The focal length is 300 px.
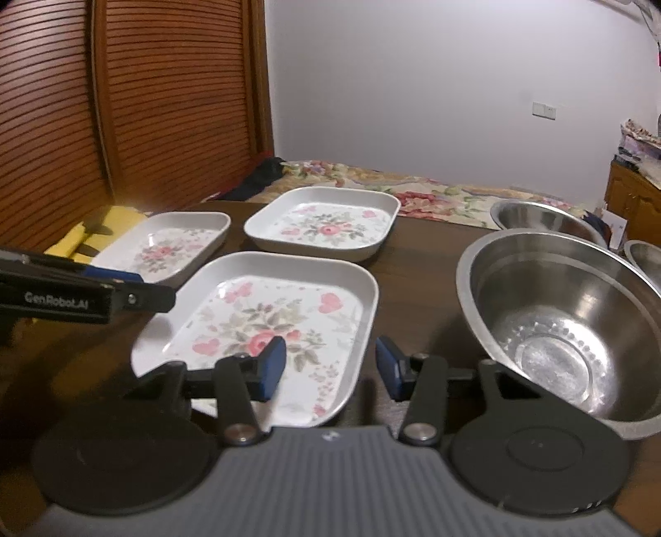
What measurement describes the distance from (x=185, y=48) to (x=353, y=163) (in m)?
1.57

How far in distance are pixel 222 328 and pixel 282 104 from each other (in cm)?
234.9

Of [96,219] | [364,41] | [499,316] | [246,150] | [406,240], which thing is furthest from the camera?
[364,41]

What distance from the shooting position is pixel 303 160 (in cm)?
229.1

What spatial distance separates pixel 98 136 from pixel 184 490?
935 mm

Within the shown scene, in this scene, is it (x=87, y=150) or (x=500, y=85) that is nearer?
(x=87, y=150)

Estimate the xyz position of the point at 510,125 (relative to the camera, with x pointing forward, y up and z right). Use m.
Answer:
(1.601, 0.956, 1.180)

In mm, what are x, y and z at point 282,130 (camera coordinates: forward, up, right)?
(2217, 1104, -394)

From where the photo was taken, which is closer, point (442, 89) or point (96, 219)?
point (96, 219)

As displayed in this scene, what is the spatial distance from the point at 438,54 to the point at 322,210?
6.209 feet

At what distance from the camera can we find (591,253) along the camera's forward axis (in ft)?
0.59

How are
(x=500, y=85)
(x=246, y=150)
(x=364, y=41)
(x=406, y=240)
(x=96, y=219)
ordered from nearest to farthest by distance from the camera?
(x=406, y=240)
(x=96, y=219)
(x=246, y=150)
(x=500, y=85)
(x=364, y=41)

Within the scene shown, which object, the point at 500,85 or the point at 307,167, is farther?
the point at 500,85

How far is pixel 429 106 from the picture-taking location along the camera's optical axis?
175.1cm

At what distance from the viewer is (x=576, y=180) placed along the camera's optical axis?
1.56m

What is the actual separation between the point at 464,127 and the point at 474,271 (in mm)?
1999

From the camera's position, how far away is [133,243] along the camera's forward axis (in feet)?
1.02

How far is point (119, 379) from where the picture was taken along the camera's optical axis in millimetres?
170

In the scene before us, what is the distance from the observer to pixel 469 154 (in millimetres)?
1820

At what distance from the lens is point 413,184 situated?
128.9cm

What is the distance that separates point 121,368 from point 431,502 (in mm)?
228

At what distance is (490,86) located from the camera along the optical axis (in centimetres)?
151.9

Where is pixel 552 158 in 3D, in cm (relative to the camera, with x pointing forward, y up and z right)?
(157.7, 76.4, 151.0)
